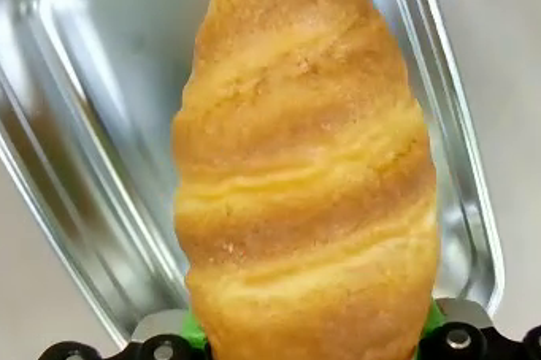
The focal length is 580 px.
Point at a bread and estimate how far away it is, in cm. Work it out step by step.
Pixel: (308, 191)
Endpoints: (174, 208), (434, 198)
Apparent span = sqrt((434 - 174)^2 + (208 - 198)^2) = 260 px
Physical span ≈ 5.0 cm
Distance = focal length * physical span / apparent span = 580 * 5.0 / 260 = 11.2 cm
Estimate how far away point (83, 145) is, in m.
0.20
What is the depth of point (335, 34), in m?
0.10
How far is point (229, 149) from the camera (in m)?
0.10
